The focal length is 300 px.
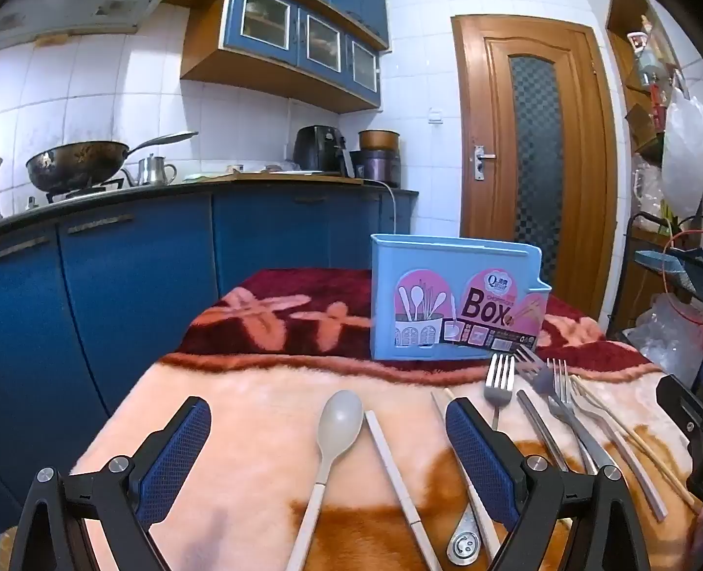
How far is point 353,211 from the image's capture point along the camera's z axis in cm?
118.5

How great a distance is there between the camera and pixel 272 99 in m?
1.30

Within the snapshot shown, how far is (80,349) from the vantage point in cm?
42.0

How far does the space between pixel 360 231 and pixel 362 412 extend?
1.11 metres

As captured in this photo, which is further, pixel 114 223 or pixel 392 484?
pixel 114 223

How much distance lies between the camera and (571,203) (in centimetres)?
116.6

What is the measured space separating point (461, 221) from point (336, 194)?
30.69 inches

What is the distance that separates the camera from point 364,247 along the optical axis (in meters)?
1.30

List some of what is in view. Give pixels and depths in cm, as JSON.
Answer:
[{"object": "pale chopstick", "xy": [396, 474], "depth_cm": 13.8}]

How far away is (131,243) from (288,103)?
4.159 ft

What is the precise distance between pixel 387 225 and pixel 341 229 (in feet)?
1.22

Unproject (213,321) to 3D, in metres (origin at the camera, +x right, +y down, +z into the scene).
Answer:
(-0.161, 0.040, 0.323)

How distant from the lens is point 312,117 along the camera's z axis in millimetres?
1560

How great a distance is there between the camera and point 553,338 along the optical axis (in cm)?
33.2

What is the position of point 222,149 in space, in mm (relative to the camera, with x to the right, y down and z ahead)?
(-552, -611, 1144)

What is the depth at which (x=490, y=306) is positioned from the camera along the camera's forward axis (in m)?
0.26

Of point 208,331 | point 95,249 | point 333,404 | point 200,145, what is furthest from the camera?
point 200,145

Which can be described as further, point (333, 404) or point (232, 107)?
point (232, 107)
